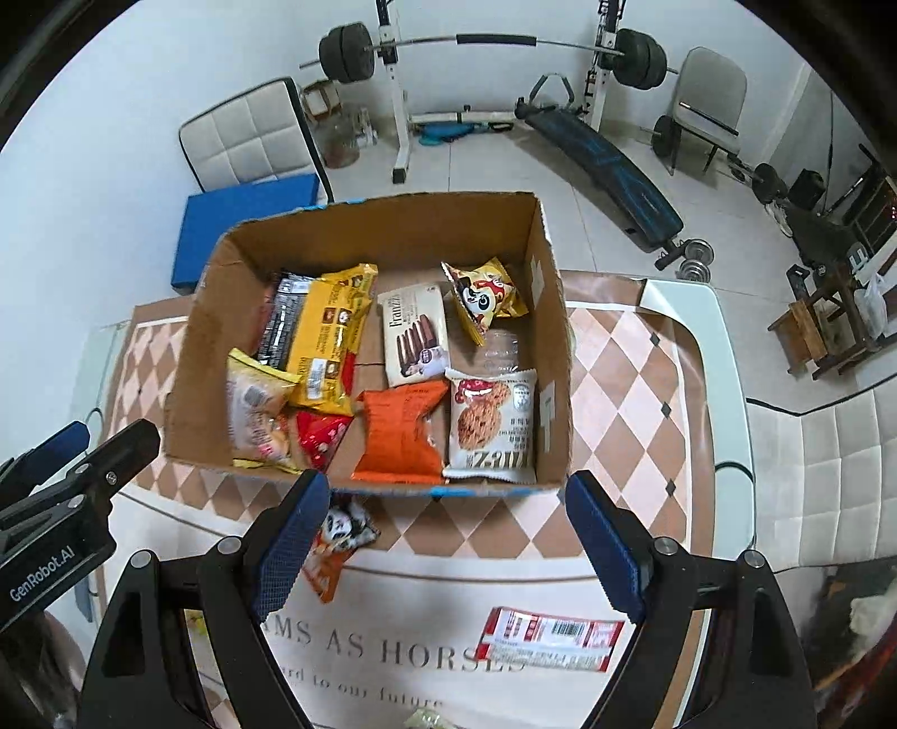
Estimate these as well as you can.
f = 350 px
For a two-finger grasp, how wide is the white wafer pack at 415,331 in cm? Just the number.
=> 6.4
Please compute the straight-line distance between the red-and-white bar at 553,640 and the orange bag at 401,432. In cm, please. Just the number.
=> 24.6
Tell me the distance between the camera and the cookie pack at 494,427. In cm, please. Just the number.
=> 28.7
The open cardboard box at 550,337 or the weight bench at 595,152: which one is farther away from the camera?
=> weight bench
